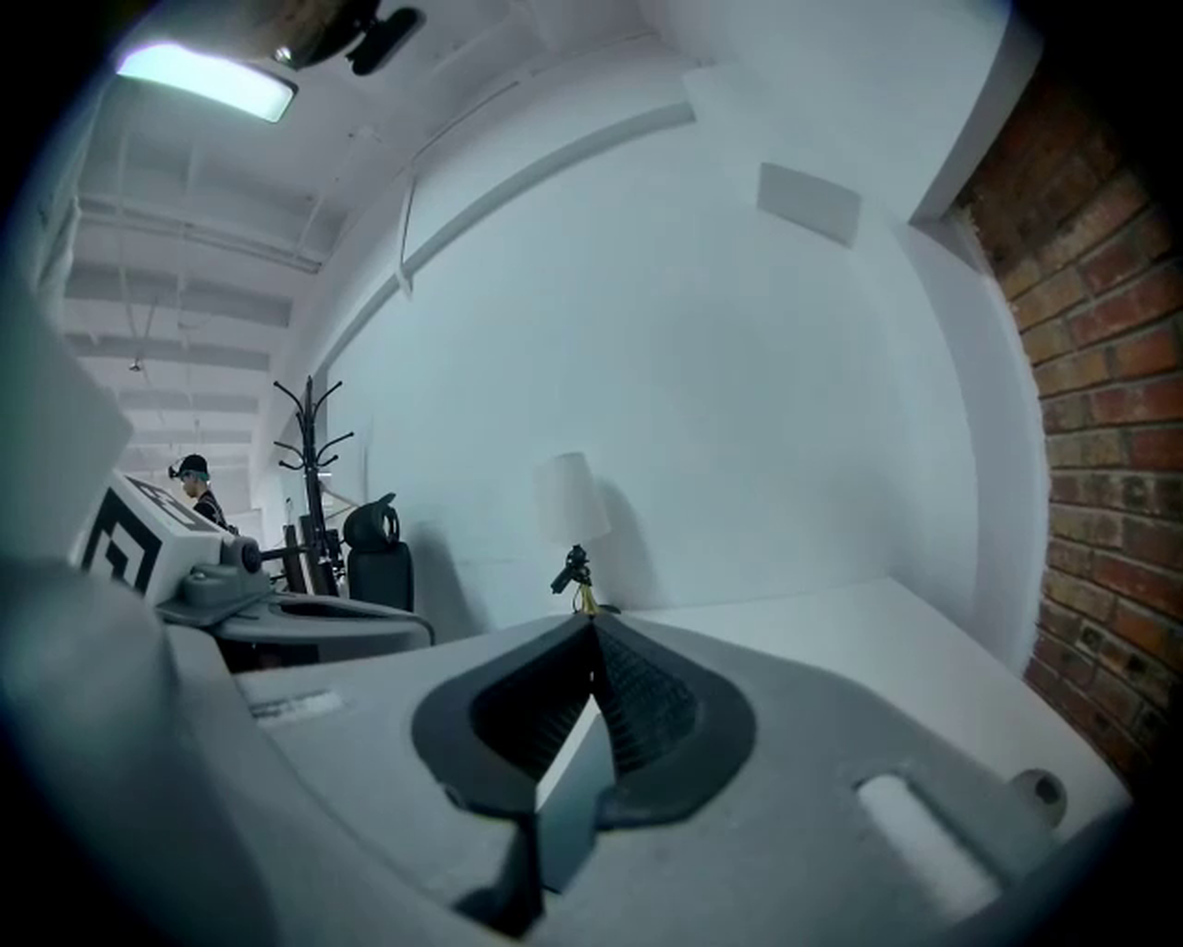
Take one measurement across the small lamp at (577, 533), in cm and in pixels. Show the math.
Real span ≈ 11.9 cm
Edge pixels: (548, 539), (608, 528)
Span in the image = √((608 − 548)² + (539 − 528)²) = 61 px
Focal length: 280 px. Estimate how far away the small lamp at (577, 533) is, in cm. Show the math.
Distance from the camera = focal length × real span / span in the image = 280 × 11.9 / 61 = 54.6 cm
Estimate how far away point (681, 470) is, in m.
0.596
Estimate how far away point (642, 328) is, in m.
0.623
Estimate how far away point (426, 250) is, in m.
0.941
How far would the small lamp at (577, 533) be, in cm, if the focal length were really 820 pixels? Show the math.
Distance from the camera = focal length × real span / span in the image = 820 × 11.9 / 61 = 160.0 cm
